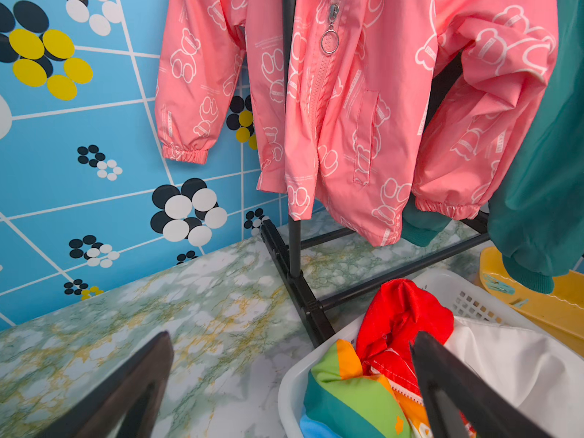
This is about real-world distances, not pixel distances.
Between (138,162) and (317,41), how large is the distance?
0.375 m

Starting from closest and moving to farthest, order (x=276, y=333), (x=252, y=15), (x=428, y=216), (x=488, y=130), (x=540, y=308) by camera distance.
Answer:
(x=488, y=130) → (x=252, y=15) → (x=428, y=216) → (x=276, y=333) → (x=540, y=308)

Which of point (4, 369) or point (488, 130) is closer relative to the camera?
point (488, 130)

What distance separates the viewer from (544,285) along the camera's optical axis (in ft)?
1.099

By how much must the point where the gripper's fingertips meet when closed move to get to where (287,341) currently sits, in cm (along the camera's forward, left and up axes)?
(34.7, 0.6, -15.7)

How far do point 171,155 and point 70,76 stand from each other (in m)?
0.167

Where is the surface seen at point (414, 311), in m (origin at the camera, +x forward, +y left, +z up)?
(0.336, -0.161, -0.115)

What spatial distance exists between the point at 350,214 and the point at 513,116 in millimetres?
193

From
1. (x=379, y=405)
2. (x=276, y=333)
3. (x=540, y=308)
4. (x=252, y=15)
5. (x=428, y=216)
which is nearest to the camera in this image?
(x=379, y=405)

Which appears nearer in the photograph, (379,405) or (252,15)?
(379,405)

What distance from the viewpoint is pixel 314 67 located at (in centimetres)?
27.6

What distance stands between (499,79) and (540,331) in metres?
0.328

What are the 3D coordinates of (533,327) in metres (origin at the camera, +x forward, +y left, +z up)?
(0.358, -0.337, -0.142)

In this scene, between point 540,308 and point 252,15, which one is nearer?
point 252,15

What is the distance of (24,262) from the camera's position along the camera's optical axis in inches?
16.92

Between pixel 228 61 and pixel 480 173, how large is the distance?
38.2cm

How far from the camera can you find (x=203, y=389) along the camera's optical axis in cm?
38.3

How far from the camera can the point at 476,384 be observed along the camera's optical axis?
0.235ft

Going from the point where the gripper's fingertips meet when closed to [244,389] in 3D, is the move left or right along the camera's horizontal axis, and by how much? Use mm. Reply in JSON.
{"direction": "left", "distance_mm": 71}

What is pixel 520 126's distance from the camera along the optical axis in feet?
0.786

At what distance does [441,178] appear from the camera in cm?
30.1

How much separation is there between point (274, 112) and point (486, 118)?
0.259m

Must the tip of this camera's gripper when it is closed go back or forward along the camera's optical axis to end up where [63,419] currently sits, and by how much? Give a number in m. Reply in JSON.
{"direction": "back", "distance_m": 0.038}

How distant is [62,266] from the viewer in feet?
1.527

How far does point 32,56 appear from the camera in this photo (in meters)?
0.316

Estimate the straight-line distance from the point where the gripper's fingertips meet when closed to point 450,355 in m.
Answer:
0.055

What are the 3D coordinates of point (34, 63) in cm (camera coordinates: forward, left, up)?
(32.0, 35.7, 20.1)
